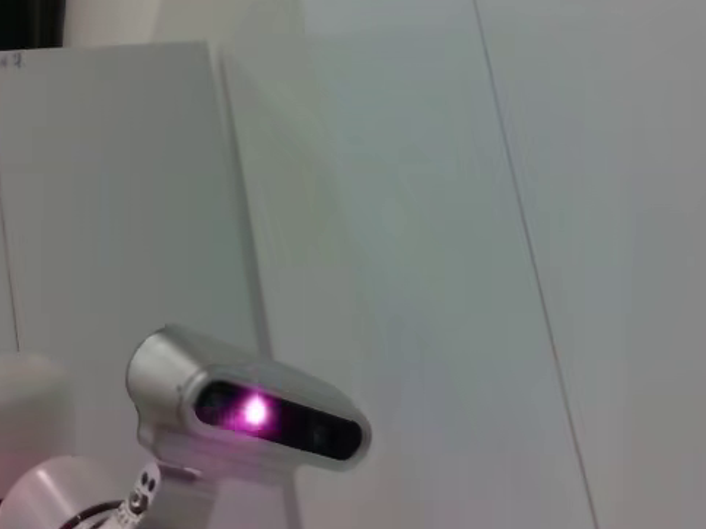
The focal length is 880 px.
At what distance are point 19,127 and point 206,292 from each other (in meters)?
0.410

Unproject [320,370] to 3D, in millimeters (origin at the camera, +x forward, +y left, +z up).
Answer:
(1255, 46, -151)

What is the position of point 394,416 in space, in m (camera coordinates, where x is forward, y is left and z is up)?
(1.009, -0.047, -0.173)

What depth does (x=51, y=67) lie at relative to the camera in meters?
1.499

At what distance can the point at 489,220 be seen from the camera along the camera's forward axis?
2.453 feet

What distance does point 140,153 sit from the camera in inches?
59.62

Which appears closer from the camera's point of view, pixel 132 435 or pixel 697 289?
pixel 697 289

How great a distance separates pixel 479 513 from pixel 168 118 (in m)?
0.955

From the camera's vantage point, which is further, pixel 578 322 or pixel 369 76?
pixel 369 76

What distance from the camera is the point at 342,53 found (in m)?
1.011

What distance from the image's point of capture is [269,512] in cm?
147.0

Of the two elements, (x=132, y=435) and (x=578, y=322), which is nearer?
(x=578, y=322)

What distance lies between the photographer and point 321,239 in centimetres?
117.5

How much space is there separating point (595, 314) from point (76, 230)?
105.9cm

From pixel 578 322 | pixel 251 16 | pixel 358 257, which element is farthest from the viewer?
pixel 251 16

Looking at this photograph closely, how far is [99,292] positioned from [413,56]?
825mm

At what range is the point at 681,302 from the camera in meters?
0.547

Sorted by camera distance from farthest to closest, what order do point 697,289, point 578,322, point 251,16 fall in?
point 251,16, point 578,322, point 697,289

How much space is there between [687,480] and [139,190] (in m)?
1.134

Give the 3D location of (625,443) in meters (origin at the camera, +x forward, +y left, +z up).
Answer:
(0.619, -0.189, -0.125)

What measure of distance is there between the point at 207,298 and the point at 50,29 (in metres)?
2.452

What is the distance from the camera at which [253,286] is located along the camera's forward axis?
4.998ft

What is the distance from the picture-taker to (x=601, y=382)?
0.633 metres
